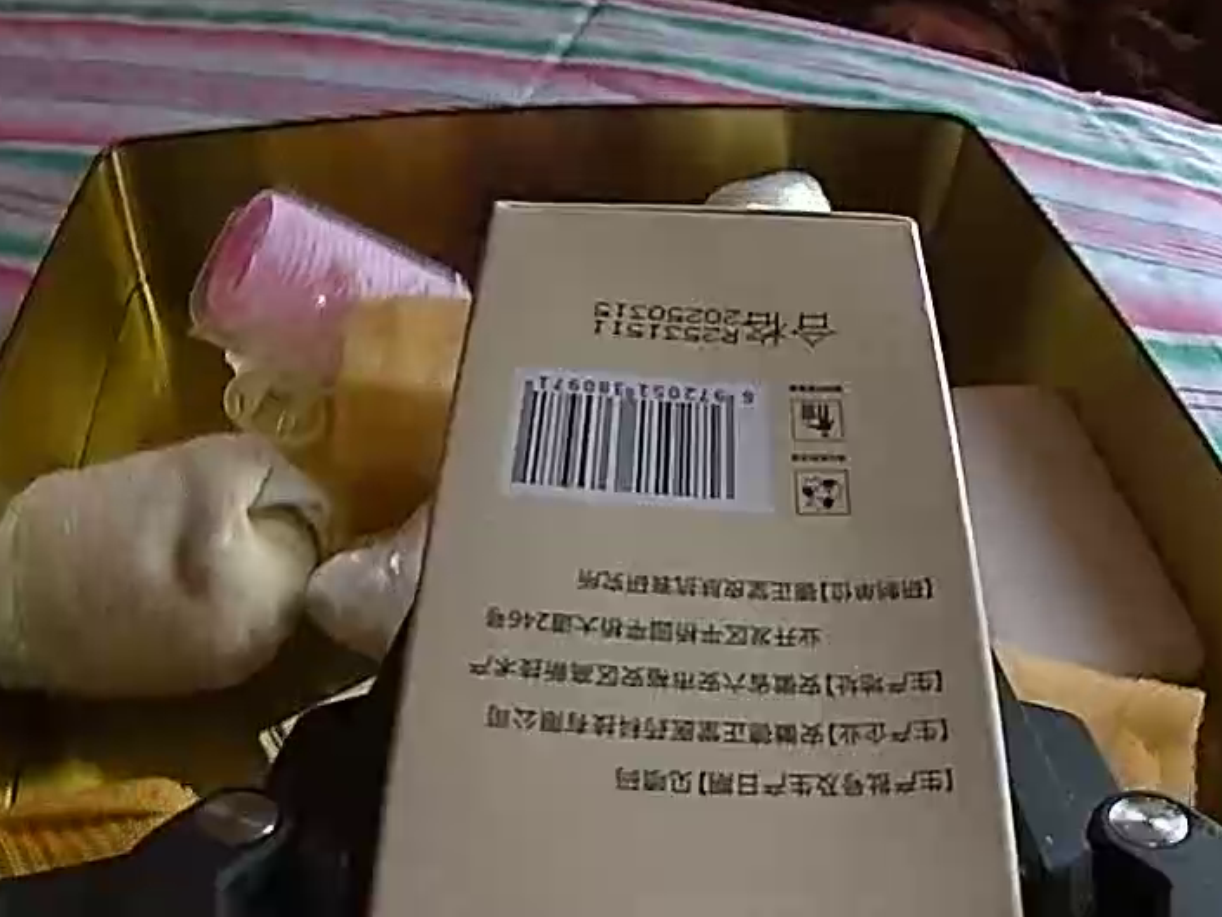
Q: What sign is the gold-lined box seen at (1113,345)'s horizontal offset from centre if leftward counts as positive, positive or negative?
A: negative
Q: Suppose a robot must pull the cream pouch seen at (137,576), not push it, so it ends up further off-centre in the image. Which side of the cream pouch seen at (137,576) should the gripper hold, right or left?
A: left
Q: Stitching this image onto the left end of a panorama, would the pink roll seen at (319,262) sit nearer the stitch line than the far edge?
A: no
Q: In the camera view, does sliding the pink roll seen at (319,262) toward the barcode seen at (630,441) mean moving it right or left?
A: right
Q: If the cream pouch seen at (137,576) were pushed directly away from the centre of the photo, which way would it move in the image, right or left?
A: left
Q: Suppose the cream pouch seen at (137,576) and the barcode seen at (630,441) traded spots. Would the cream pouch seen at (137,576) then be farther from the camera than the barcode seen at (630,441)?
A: no
